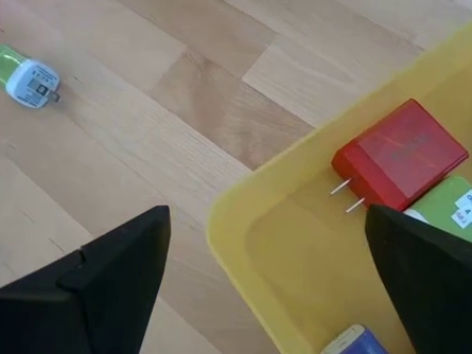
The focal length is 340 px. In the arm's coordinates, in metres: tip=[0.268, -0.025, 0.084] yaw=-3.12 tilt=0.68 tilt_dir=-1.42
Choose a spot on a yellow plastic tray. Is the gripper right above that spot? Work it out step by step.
Yellow plastic tray: pixel (287, 243)
Going straight down, the gripper lands at: (277, 247)
Gap right in the picture ≈ 0.006 m
Gap up in the picture ≈ 0.002 m
Picture right, in the arm's axes = (cos(yaw), sin(yaw)) = (cos(-3.12), sin(-3.12)) = (-1.000, -0.022)
Picture up, in the arm's axes = (-sin(yaw), cos(yaw)) = (0.022, -1.000)
Move = gap right × picture right + gap up × picture up = 0.006 × (-1.000, -0.022) + 0.002 × (0.022, -1.000) = (-0.006, -0.002) m
Goal = tip + move = (0.268, -0.025) + (-0.006, -0.002) = (0.262, -0.027) m
Length of the move = √((-0.006)² + (-0.002)²) = 0.006 m
Lined up (within 0.02 m)? 0.006 < 0.02, so yes
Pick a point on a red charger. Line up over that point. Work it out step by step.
Red charger: pixel (394, 162)
Going straight down, the gripper lands at: (277, 247)
Gap right in the picture ≈ 0.063 m
Gap up in the picture ≈ 0.041 m
Picture right, in the arm's axes = (cos(yaw), sin(yaw)) = (cos(-3.12), sin(-3.12)) = (-1.000, -0.022)
Picture up, in the arm's axes = (-sin(yaw), cos(yaw)) = (0.022, -1.000)
Move = gap right × picture right + gap up × picture up = 0.063 × (-1.000, -0.022) + 0.041 × (0.022, -1.000) = (-0.062, -0.042) m
Goal = tip + move = (0.268, -0.025) + (-0.062, -0.042) = (0.206, -0.067) m
Length of the move = √((-0.062)² + (-0.042)²) = 0.075 m
Lined up before moving (within 0.02 m)? 0.075 ≥ 0.02, so no
